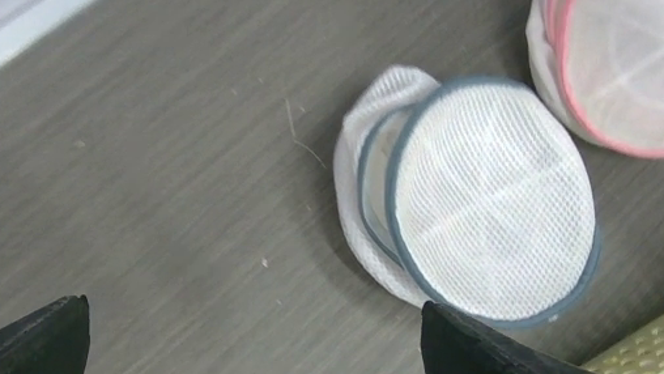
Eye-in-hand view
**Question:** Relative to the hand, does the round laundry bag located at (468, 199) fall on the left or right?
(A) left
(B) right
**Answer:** B

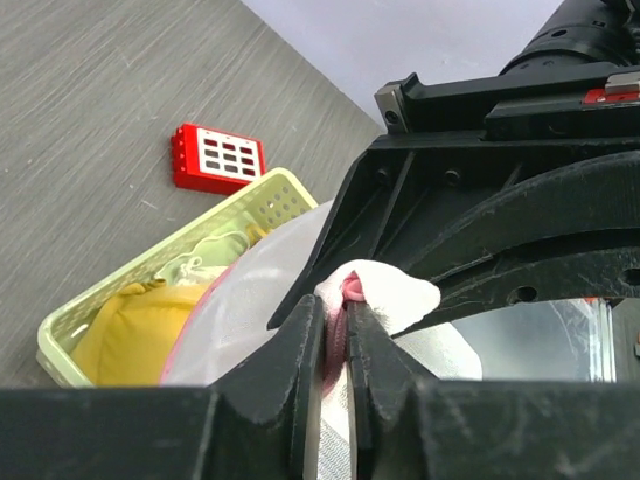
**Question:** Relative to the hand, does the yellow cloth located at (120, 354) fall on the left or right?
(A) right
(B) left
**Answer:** B

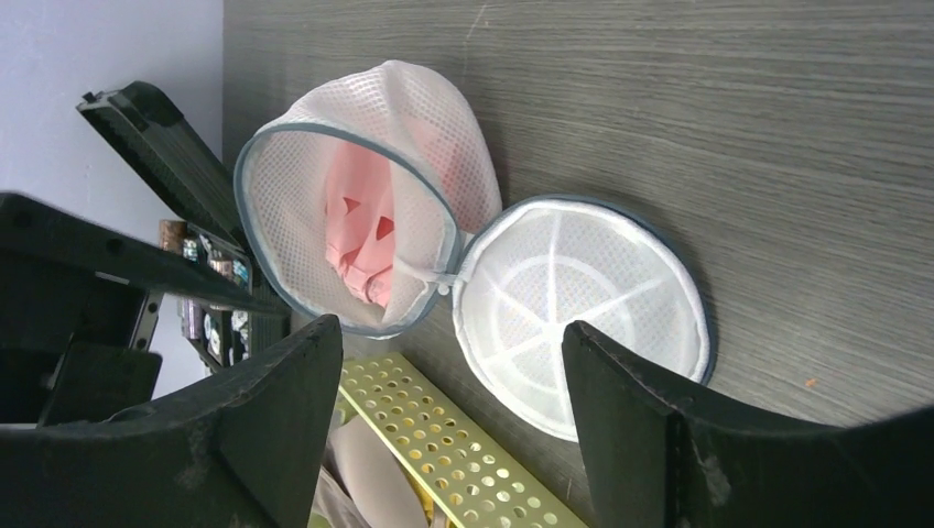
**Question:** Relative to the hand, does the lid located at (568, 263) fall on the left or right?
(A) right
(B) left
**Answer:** A

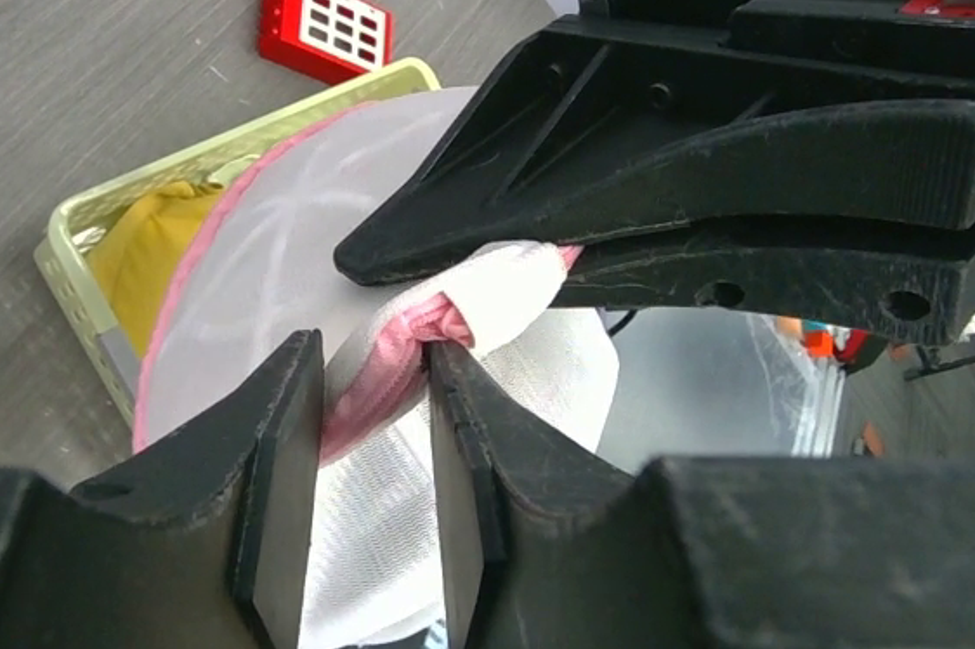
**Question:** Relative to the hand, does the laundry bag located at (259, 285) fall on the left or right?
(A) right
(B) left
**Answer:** B

